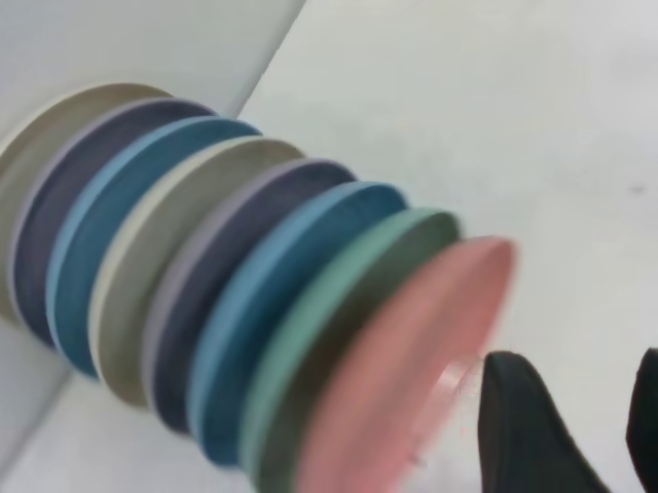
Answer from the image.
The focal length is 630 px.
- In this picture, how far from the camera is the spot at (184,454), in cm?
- 49.7 centimetres
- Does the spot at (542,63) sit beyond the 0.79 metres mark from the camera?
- no
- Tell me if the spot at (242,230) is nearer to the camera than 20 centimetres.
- no
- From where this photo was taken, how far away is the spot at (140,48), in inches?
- 18.2 inches
